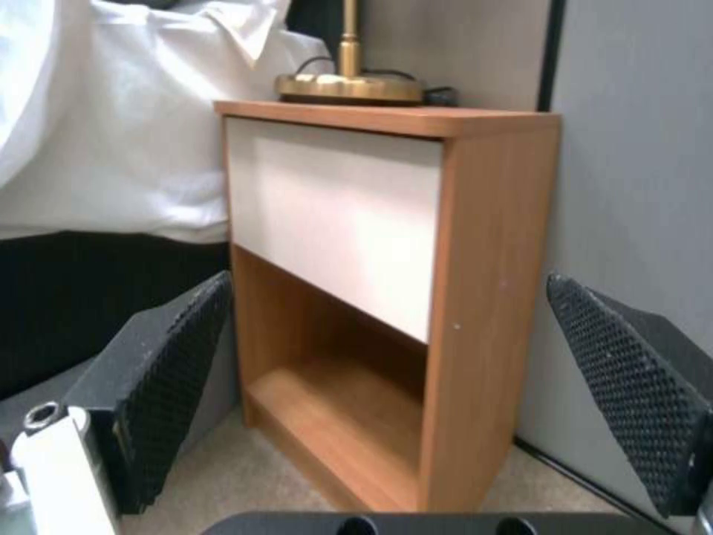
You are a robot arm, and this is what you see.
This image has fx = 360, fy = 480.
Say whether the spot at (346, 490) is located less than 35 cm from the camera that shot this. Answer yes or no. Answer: no
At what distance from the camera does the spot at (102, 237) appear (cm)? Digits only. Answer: 43.4
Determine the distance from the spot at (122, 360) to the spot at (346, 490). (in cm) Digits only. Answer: 45.6
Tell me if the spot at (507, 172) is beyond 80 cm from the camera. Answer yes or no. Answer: no
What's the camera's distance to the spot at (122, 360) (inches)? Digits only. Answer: 3.1
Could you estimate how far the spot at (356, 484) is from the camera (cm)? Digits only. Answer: 48.2
